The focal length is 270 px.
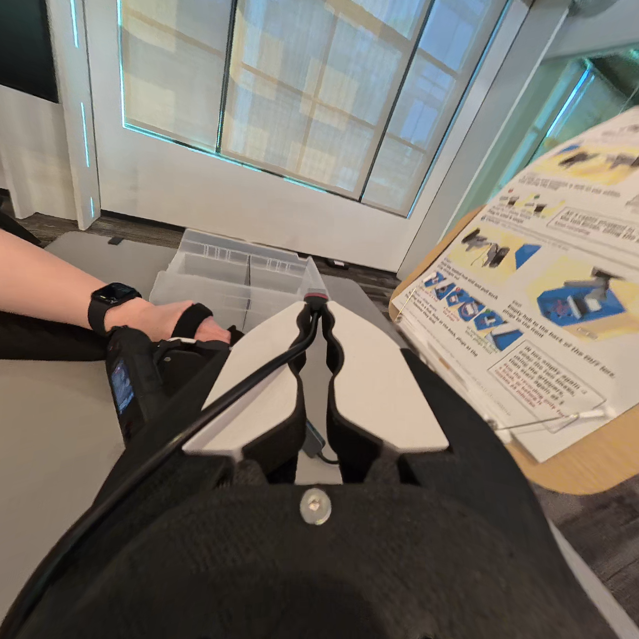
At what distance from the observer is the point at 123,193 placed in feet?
7.72

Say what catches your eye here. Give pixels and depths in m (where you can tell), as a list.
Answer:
- wooden board [578,476]: 0.232 m
- USB plug [315,294]
- grey table [52,432]: 0.273 m
- clear plastic bin [235,276]
- black watch [114,304]: 0.345 m

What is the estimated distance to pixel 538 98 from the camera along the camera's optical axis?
261.8 cm

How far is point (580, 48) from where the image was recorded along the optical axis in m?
2.20

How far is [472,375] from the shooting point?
1.057 feet

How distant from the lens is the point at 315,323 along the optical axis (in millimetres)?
123

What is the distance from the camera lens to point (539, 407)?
0.27m

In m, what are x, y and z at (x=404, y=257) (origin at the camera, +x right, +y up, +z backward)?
(1.161, 0.843, -3.659)

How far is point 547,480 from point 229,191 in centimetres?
293.2

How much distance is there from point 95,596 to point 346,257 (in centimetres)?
347.7

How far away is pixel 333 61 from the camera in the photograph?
232.3cm

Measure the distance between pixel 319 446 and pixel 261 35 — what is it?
3.00 meters

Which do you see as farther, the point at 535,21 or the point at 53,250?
the point at 535,21

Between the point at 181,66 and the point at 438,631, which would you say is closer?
the point at 438,631

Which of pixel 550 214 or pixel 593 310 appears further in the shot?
pixel 550 214

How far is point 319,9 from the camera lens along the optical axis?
2122 mm

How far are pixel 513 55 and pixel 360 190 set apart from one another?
1.81 metres

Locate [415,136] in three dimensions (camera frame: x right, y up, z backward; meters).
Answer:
(1.033, 1.968, -2.885)
